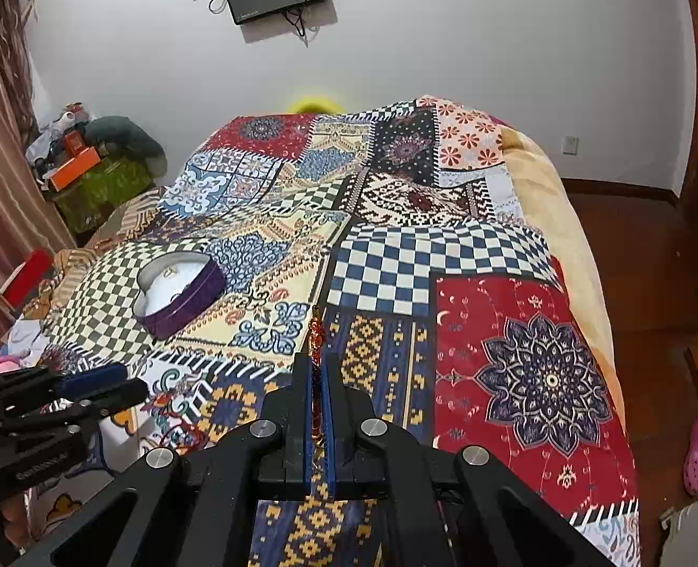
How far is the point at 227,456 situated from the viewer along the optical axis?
0.064 metres

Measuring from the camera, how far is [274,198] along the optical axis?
1.796 feet

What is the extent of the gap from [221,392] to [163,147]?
1.800 metres

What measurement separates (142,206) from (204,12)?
3.114 feet

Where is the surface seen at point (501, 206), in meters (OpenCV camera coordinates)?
(0.235, -0.115, 0.451)

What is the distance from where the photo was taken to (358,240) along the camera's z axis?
0.308m

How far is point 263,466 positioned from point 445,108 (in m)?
0.735

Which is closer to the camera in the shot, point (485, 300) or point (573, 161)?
point (485, 300)

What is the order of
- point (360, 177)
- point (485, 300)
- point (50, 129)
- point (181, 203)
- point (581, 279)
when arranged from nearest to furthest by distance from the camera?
point (485, 300), point (581, 279), point (360, 177), point (181, 203), point (50, 129)

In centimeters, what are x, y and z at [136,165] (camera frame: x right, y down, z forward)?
(-115.9, -66.7, 144.7)

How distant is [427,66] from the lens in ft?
3.684

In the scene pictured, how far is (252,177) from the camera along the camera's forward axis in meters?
0.600

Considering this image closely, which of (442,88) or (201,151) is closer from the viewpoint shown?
(201,151)

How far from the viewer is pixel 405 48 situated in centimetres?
107.6

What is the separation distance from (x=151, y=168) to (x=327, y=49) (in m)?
1.218

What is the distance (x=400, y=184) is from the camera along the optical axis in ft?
1.522

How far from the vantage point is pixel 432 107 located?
0.635 m

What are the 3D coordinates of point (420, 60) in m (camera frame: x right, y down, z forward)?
(0.326, -0.916, 1.104)

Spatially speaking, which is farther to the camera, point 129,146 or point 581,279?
point 129,146

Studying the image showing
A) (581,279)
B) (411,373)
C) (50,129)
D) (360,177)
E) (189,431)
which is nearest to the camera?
(189,431)

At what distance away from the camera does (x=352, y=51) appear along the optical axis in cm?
111.2

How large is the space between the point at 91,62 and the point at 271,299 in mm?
2016

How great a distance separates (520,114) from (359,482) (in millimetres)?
1587
